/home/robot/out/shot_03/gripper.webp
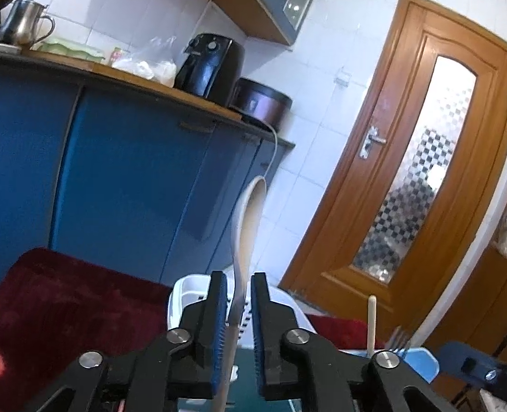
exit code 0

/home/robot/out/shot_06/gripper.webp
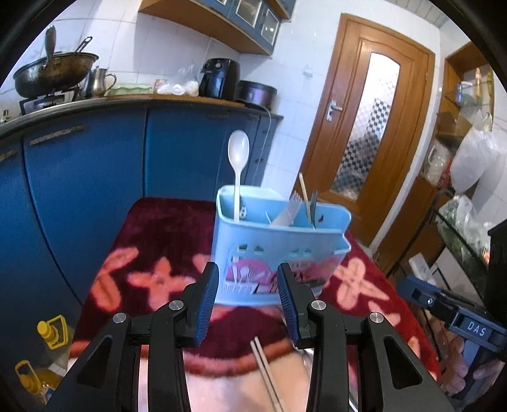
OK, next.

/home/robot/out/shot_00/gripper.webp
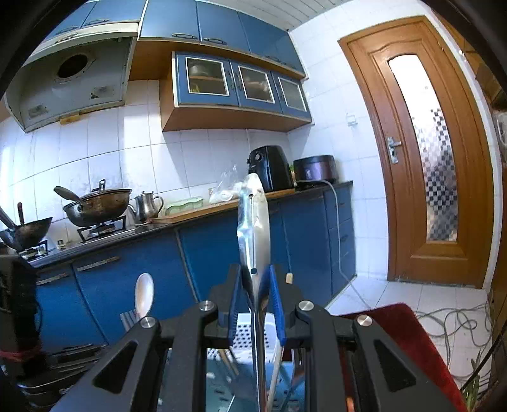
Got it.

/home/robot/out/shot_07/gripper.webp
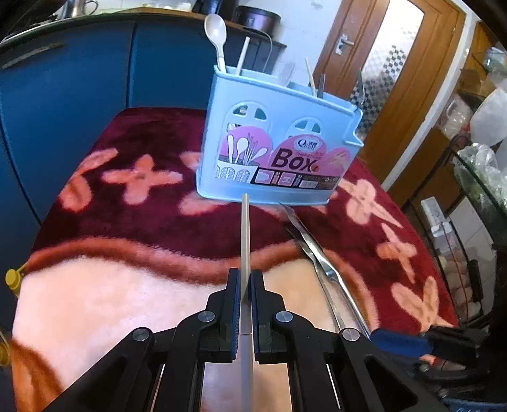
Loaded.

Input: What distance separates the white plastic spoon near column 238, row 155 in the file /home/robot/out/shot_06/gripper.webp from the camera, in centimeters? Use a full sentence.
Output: The depth of the white plastic spoon near column 238, row 155 in the file /home/robot/out/shot_06/gripper.webp is 24 centimeters.
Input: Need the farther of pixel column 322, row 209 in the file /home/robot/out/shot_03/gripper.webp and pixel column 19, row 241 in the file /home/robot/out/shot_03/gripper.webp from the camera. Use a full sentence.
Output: Seen from the camera, of pixel column 322, row 209 in the file /home/robot/out/shot_03/gripper.webp and pixel column 19, row 241 in the file /home/robot/out/shot_03/gripper.webp the further one is pixel column 322, row 209 in the file /home/robot/out/shot_03/gripper.webp.
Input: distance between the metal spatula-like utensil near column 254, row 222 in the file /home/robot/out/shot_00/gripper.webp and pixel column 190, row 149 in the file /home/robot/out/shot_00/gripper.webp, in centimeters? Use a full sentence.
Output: A string stretched from the metal spatula-like utensil near column 254, row 222 in the file /home/robot/out/shot_00/gripper.webp to pixel column 190, row 149 in the file /home/robot/out/shot_00/gripper.webp would measure 115 centimeters.
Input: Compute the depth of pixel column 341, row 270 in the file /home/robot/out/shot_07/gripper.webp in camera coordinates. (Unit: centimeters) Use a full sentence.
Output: Pixel column 341, row 270 in the file /home/robot/out/shot_07/gripper.webp lies at roughly 21 centimeters from the camera.
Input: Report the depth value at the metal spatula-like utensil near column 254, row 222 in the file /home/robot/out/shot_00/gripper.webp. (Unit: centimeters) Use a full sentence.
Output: The camera sees the metal spatula-like utensil near column 254, row 222 in the file /home/robot/out/shot_00/gripper.webp at a depth of 14 centimeters.
